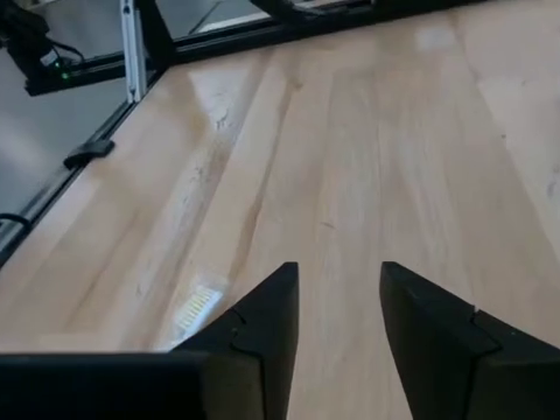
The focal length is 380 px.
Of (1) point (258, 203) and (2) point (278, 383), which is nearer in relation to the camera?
(2) point (278, 383)

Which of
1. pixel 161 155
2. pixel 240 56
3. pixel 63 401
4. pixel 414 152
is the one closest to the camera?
pixel 63 401

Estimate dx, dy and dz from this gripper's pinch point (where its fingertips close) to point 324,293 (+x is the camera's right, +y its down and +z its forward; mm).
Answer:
(10, 31, 116)

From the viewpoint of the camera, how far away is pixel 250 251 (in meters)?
0.267

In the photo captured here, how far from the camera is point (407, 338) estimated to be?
0.272ft

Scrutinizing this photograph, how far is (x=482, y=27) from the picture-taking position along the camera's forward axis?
0.423 meters

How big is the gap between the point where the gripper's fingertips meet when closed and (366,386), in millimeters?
100

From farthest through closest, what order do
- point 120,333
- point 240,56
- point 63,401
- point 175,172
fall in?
point 240,56, point 175,172, point 120,333, point 63,401

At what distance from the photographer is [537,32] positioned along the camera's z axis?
1.244 ft

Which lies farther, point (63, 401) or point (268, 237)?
point (268, 237)

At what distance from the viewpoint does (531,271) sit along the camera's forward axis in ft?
0.642

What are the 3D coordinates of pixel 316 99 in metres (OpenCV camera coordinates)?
(0.040, -0.118, 0.403)

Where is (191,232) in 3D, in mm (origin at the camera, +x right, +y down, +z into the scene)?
(-69, 18, 300)

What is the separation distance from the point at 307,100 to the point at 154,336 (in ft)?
0.919

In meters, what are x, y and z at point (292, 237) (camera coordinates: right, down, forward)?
(0.009, 0.019, 0.265)

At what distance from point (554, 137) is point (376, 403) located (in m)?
0.230

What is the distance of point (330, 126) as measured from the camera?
0.357 m

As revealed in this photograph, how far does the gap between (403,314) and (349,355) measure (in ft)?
0.391

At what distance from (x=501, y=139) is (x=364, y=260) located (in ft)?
0.495

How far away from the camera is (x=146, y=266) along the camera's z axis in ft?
0.942

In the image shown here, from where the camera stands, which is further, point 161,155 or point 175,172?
point 161,155

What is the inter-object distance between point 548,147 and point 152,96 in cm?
48.3

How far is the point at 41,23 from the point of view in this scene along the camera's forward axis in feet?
2.076

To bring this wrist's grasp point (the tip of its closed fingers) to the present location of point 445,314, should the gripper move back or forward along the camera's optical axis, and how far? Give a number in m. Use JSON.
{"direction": "back", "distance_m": 0.038}

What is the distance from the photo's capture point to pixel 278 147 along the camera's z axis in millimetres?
355

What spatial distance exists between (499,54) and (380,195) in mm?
231

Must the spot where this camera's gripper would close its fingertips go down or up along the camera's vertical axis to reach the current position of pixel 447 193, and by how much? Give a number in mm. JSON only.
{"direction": "up", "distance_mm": 31}
